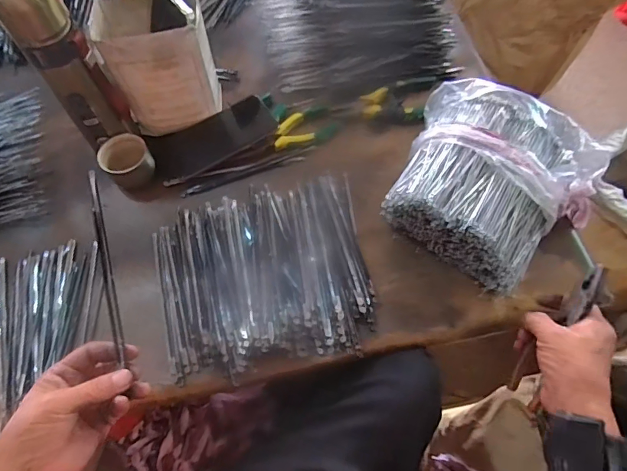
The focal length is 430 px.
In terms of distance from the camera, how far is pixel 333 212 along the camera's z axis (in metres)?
0.538

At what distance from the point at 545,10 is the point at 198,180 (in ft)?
2.773

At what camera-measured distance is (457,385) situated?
108.2cm

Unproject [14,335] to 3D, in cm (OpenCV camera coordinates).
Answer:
(-34.6, 11.6, 47.5)

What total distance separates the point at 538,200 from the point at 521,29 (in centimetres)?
72.3

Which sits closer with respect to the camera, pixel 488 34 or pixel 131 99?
pixel 131 99

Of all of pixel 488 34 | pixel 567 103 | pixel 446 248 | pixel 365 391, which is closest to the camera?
pixel 365 391

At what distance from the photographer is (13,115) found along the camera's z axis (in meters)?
0.599

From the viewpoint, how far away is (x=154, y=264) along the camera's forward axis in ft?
1.728

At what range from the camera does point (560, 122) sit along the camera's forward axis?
0.513 metres

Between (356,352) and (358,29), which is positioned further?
(358,29)

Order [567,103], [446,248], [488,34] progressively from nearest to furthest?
1. [446,248]
2. [488,34]
3. [567,103]

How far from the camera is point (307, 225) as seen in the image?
52.6 centimetres

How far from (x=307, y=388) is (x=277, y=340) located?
0.209ft

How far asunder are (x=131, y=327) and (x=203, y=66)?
32.5 centimetres

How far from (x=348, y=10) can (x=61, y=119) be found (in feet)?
1.443

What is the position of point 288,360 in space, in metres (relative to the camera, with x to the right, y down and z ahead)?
(-0.027, 0.138, 0.462)

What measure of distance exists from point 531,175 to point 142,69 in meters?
0.453

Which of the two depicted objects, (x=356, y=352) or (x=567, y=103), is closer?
(x=356, y=352)

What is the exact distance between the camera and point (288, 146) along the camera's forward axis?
598mm

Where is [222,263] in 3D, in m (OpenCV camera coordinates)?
(-0.108, 0.034, 0.505)

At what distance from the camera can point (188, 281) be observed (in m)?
0.509

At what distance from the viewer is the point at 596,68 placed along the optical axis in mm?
1477
